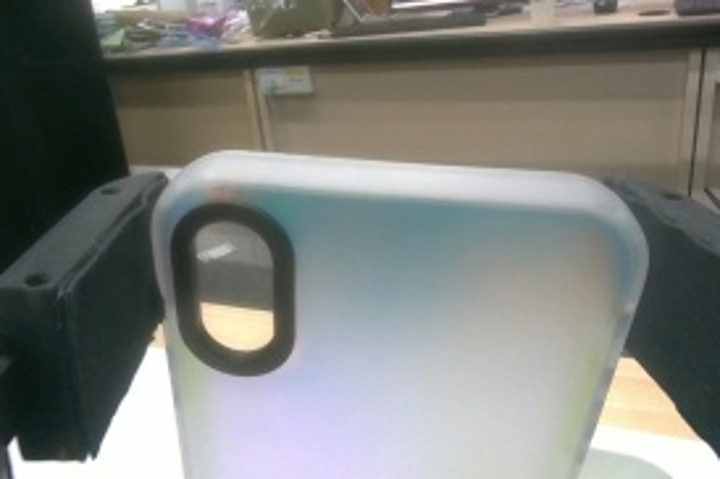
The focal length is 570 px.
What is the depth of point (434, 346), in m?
0.09
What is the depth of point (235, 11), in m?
1.89
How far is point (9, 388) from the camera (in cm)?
7.0
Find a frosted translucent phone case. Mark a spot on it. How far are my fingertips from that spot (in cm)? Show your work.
Where the fingertips would meet: pixel (373, 200), depth ≈ 11.2 cm
Frosted translucent phone case: pixel (458, 290), depth ≈ 8.1 cm
Forward = object depth - fingertip depth = 8.1 - 11.2 = -3.1 cm
Right of the fingertips ≈ 1.0 cm
Down from the fingertips ≈ 1.1 cm
Total distance = sqrt(forward^2 + right^2 + down^2) = sqrt((-3.1)^2 + 1.0^2 + 1.1^2) = 3.4 cm
